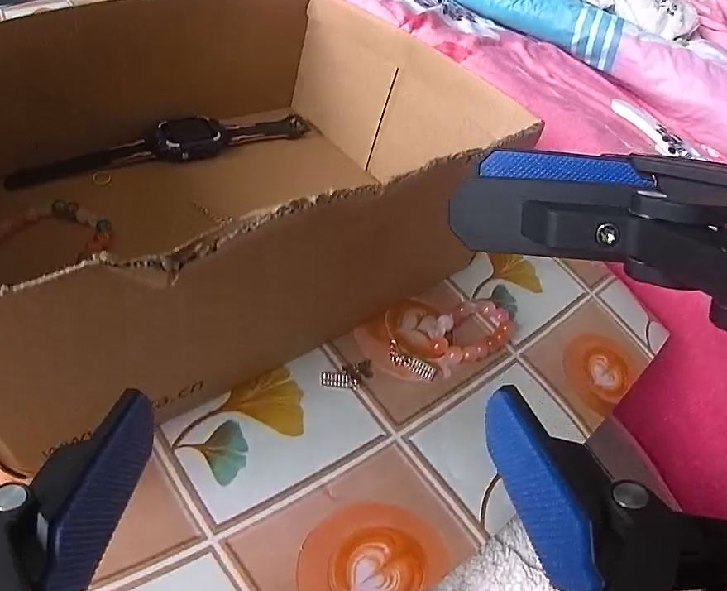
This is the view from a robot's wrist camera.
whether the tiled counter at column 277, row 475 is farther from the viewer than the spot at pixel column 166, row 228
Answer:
nope
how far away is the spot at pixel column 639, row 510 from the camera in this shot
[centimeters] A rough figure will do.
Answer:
7cm
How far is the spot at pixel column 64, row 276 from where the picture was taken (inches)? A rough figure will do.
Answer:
4in
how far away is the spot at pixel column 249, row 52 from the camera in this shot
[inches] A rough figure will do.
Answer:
14in
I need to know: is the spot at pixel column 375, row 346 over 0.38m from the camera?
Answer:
nope
